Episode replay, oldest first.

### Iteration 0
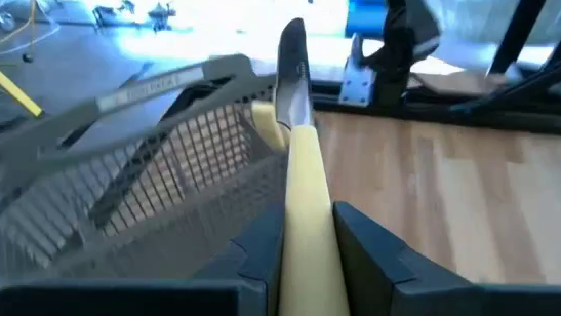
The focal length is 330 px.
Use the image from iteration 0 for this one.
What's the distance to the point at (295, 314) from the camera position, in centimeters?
7.4

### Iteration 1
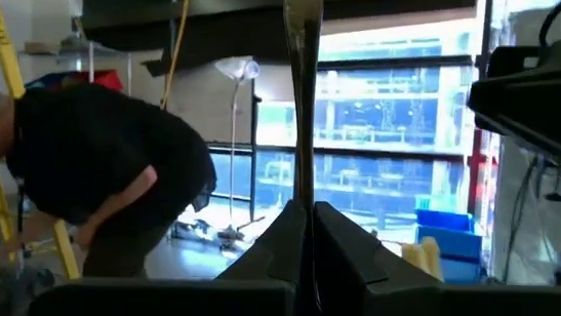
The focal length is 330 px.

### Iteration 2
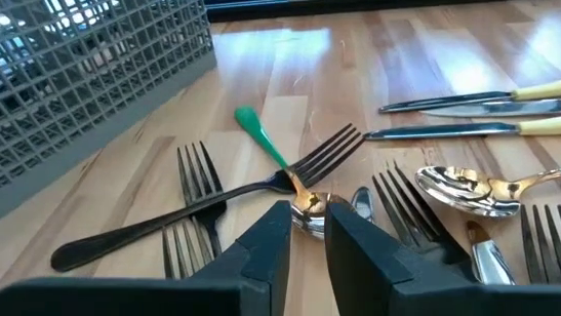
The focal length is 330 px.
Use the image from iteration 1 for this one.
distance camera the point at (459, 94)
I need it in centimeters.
272.2
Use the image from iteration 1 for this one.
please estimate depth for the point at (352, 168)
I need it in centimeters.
305.3
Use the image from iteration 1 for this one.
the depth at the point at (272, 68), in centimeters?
303.1
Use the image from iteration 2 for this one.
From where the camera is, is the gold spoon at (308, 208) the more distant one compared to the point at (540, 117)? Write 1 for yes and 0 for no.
0
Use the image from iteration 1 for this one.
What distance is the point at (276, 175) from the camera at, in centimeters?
320.6
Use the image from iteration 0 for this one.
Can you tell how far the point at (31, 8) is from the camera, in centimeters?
314.3
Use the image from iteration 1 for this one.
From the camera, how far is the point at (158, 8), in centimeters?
337.0
